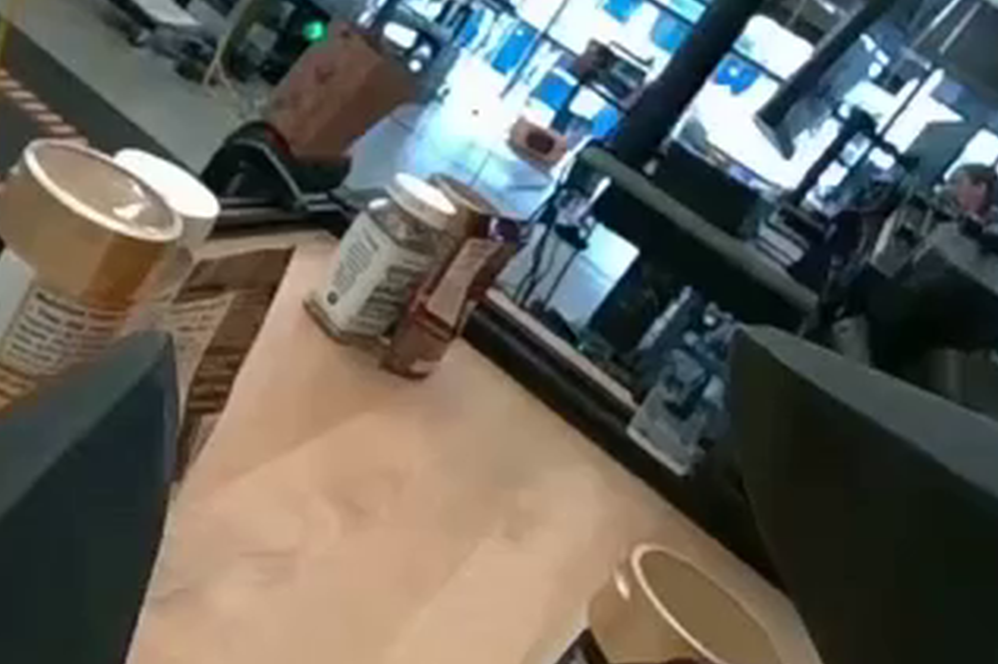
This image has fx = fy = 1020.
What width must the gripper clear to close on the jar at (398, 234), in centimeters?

5.2 cm

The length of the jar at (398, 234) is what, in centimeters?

10.9 cm

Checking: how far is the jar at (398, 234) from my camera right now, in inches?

24.4 in

